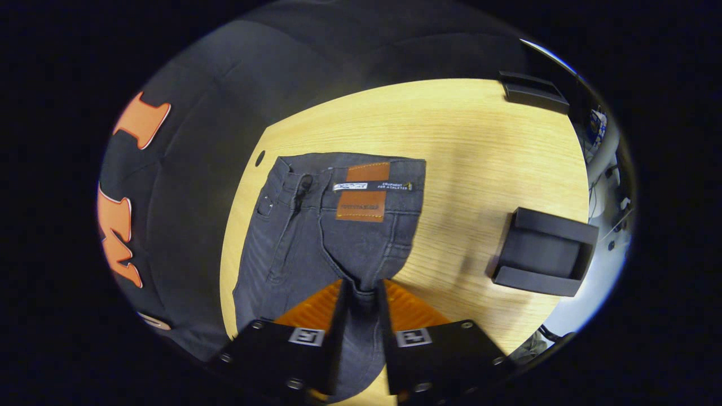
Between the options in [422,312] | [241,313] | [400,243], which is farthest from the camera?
[241,313]

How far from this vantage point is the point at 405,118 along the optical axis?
0.587 feet

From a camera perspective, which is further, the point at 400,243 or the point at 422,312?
the point at 400,243

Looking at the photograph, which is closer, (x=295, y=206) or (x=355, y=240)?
(x=355, y=240)

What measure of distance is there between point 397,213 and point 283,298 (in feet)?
0.638

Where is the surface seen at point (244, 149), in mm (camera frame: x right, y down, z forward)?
(-418, -233, 512)

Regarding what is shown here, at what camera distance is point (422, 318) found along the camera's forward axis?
0.259 feet

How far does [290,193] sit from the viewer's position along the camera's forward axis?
0.825 ft

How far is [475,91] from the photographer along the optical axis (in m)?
0.132

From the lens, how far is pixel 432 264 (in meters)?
0.123

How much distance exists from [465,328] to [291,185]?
27.3cm

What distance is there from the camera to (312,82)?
17.25 inches

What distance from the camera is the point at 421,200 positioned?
143 mm

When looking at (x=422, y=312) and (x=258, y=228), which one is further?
(x=258, y=228)

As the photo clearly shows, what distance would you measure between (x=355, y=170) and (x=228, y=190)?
21.88 inches

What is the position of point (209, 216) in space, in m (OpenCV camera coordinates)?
(-0.518, 0.034, 0.450)

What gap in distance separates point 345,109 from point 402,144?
16.0 centimetres

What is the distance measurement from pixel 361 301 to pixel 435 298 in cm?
6.1

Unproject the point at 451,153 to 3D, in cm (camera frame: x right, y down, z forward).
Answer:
(7.8, -5.4, 13.8)

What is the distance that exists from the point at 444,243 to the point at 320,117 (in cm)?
32.9

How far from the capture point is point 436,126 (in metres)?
0.153

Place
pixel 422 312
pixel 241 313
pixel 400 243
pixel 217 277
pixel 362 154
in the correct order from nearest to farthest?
1. pixel 422 312
2. pixel 400 243
3. pixel 362 154
4. pixel 241 313
5. pixel 217 277

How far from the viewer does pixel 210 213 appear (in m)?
0.453
